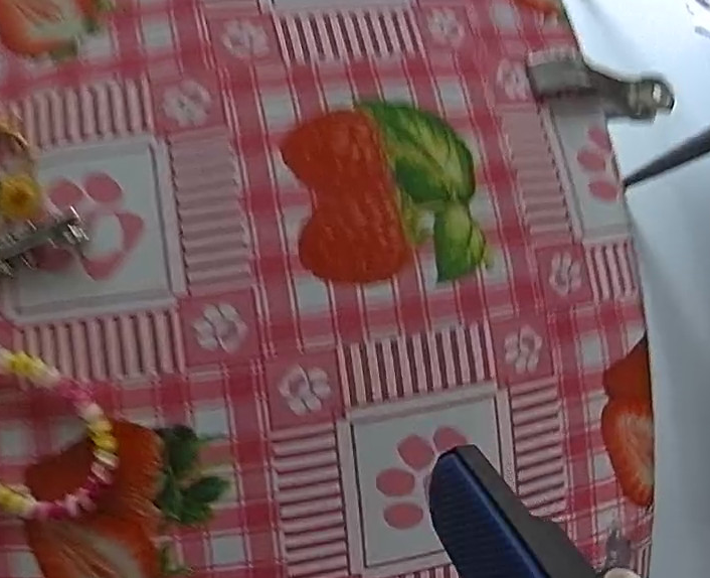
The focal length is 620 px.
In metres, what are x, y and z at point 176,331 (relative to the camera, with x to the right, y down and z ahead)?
(-0.069, 0.017, 0.234)

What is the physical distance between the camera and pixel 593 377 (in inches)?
10.78

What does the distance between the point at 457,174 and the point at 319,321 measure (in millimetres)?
90

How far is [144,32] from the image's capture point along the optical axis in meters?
0.248

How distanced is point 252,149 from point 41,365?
12.3 centimetres

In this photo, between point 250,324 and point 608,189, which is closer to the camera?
point 250,324

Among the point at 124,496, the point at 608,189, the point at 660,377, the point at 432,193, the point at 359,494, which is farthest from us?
the point at 660,377

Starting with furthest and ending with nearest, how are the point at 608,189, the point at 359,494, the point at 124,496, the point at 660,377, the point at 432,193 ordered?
the point at 660,377 → the point at 608,189 → the point at 432,193 → the point at 359,494 → the point at 124,496

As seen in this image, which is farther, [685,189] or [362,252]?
[685,189]

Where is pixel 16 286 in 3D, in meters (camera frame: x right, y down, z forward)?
(-0.134, -0.001, 0.222)

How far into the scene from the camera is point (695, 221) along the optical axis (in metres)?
0.990

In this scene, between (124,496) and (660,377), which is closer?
(124,496)

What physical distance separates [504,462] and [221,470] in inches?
4.75

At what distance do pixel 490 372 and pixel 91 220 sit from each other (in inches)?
7.03

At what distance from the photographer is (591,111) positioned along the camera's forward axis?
296mm

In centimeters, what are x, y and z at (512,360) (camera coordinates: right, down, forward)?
(7.0, 3.1, 26.5)

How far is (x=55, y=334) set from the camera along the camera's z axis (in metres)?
0.223

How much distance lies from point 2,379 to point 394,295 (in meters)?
0.164

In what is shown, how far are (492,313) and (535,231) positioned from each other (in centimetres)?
4.4

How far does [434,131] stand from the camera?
27.1 centimetres

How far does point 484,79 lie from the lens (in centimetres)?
28.2

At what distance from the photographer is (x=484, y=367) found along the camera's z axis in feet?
0.858

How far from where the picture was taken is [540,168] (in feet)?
0.927
